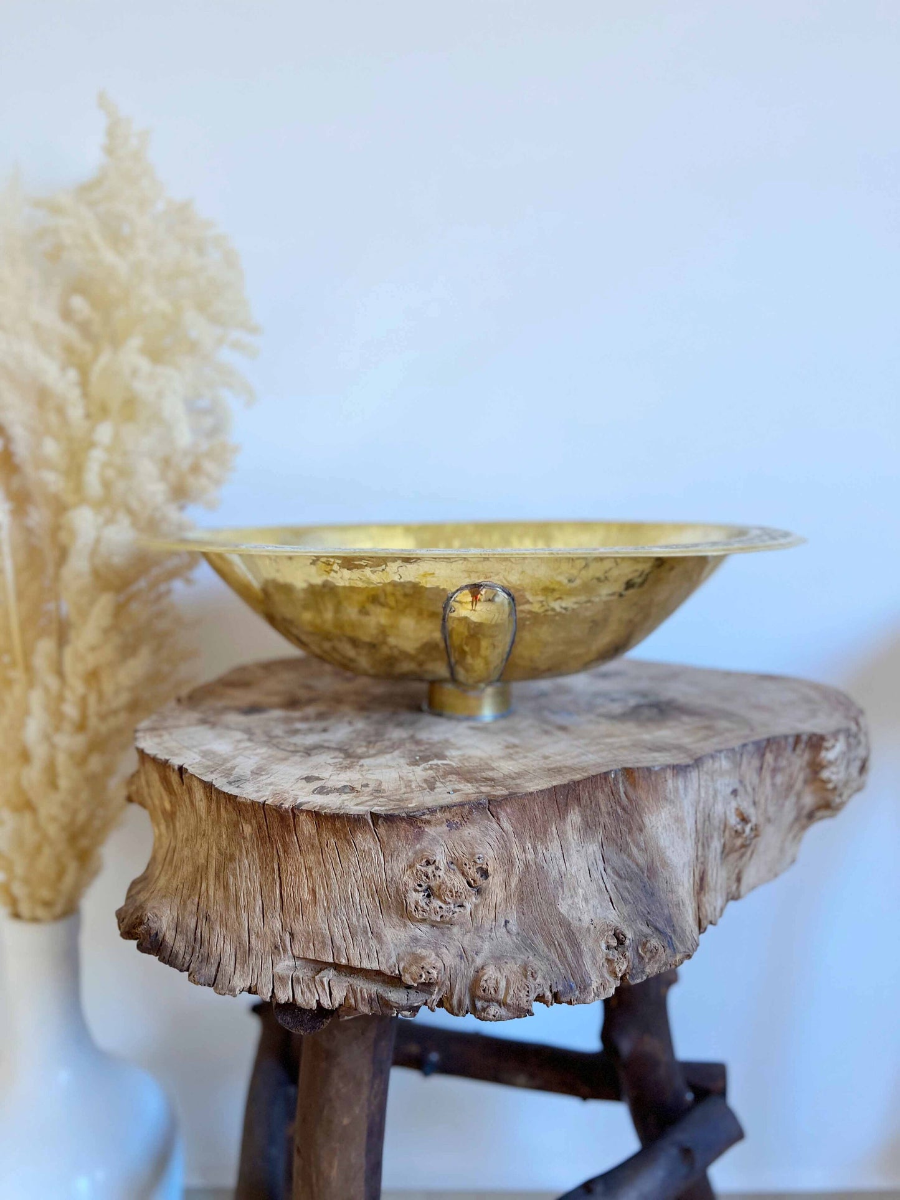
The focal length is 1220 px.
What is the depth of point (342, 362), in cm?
110.6
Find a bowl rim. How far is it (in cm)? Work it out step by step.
Pixel: (407, 553)
Edges: (138, 539), (805, 539)
Size in the image = 805 - 138 = 667 px
Physical size ≈ 40.4 cm
Distance from the camera = focal length * physical size / size in the image = 1220 * 40.4 / 667 = 73.9 cm
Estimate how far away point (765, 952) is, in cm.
116.5
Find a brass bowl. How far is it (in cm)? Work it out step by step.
Pixel: (472, 593)
Edges: (160, 545), (798, 540)
Size in the image = sqrt((798 - 160)^2 + (545 - 540)^2) = 638 px
Physical size ≈ 39.3 cm
Distance from the camera = focal length * physical size / size in the image = 1220 * 39.3 / 638 = 75.2 cm
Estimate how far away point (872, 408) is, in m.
1.08
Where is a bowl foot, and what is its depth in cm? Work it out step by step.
Pixel: (469, 701)
Edges: (426, 701), (511, 702)
Size in the image = sqrt((511 - 426)^2 + (702 - 701)^2) = 85 px
Physical size ≈ 5.9 cm
Distance from the camera = focal length * physical size / size in the image = 1220 * 5.9 / 85 = 84.7 cm
